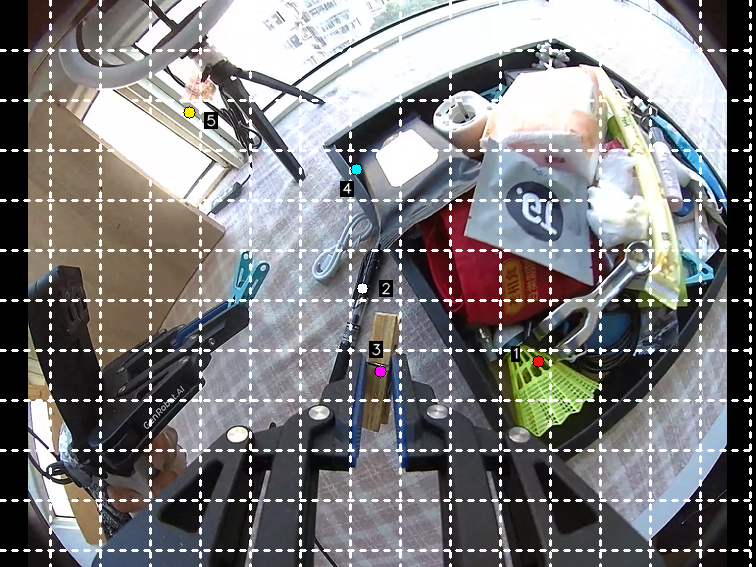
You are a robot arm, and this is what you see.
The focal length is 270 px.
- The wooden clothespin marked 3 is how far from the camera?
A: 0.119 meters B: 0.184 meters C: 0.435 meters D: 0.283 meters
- A
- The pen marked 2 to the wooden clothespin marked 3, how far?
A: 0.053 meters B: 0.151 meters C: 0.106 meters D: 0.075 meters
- C
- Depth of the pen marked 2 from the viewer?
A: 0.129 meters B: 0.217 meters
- B
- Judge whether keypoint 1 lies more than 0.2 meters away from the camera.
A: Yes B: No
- B
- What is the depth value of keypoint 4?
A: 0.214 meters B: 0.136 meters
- A
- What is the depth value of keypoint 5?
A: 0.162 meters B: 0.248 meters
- B
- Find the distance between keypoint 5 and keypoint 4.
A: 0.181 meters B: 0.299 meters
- B
